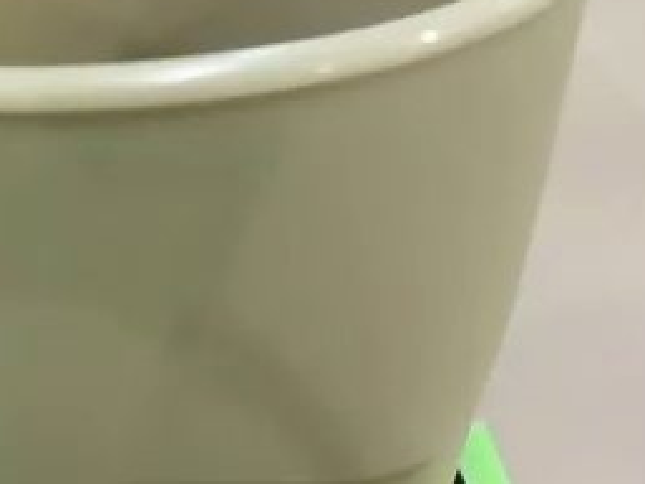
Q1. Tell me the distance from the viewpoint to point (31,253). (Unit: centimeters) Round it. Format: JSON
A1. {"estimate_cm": 6}

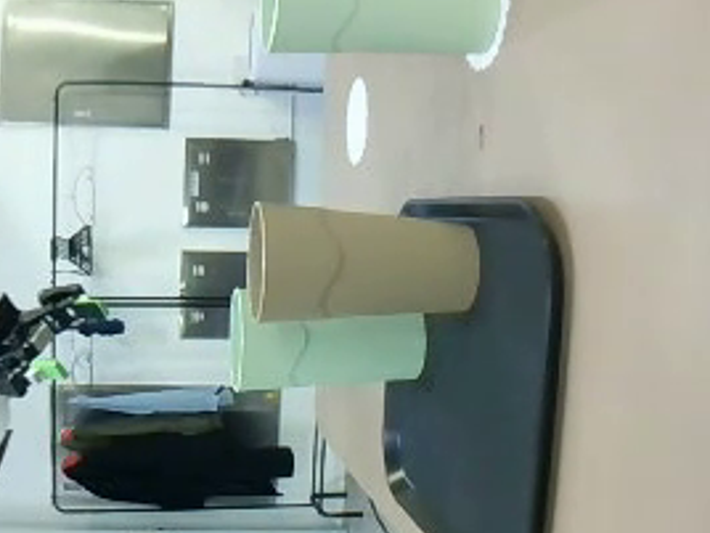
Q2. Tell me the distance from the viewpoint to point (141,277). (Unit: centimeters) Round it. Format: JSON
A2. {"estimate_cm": 430}

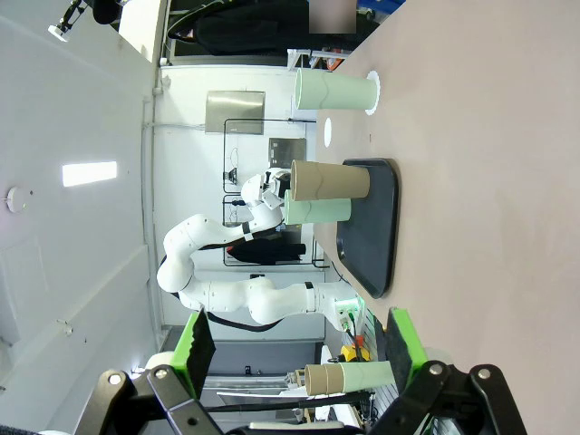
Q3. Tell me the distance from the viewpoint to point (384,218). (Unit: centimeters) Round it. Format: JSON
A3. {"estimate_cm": 57}

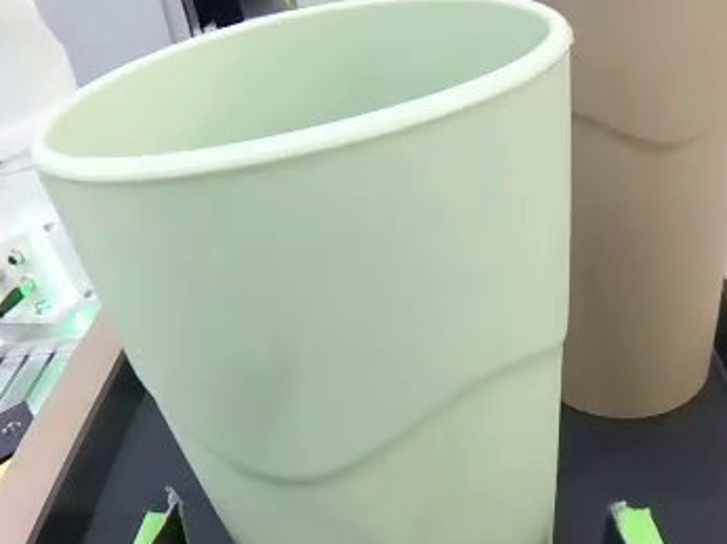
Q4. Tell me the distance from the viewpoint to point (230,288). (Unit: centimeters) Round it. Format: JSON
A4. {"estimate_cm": 9}

